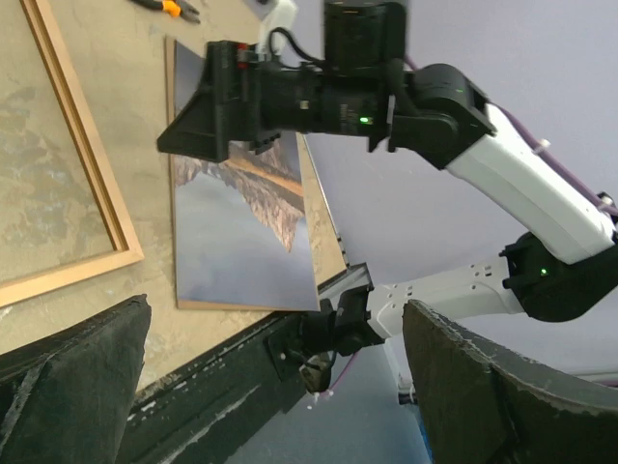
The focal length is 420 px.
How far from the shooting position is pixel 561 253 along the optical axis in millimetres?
421

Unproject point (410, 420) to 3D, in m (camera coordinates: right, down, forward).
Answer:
(0.227, 0.418, 0.920)

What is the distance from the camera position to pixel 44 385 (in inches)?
3.18

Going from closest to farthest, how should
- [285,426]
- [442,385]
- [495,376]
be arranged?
[495,376], [442,385], [285,426]

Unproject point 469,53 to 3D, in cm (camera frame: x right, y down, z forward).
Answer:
(29.1, -32.2, 75.6)

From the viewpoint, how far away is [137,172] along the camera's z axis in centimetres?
50.4

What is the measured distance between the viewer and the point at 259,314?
2.029ft

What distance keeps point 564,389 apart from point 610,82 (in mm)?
780

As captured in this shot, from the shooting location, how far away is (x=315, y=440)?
2.103 ft

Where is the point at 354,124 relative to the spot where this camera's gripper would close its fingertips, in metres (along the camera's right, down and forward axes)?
(0.052, -0.120, 0.219)

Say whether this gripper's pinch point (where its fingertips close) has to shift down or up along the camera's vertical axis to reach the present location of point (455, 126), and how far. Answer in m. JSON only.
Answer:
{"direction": "up", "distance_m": 0.112}

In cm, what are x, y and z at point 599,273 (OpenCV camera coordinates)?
(28.6, 4.1, 41.2)

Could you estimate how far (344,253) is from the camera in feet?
3.032

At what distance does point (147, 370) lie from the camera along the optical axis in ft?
1.460

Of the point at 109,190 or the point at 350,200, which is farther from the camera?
the point at 350,200

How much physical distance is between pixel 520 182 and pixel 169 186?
1.341 ft

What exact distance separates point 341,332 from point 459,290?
0.180 metres

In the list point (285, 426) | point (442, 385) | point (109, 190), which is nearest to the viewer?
point (442, 385)

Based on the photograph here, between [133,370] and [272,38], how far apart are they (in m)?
0.319

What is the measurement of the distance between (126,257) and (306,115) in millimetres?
242

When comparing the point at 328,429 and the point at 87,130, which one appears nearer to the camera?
the point at 87,130

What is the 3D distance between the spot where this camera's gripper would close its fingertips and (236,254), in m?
0.467

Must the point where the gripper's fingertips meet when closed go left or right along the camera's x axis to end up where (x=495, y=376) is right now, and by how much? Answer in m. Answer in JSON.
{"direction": "right", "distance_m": 0.048}

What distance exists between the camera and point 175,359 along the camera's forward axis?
0.478m

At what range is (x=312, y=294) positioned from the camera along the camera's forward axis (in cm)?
73.3

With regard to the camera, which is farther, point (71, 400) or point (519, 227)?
point (519, 227)

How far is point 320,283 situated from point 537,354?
437 millimetres
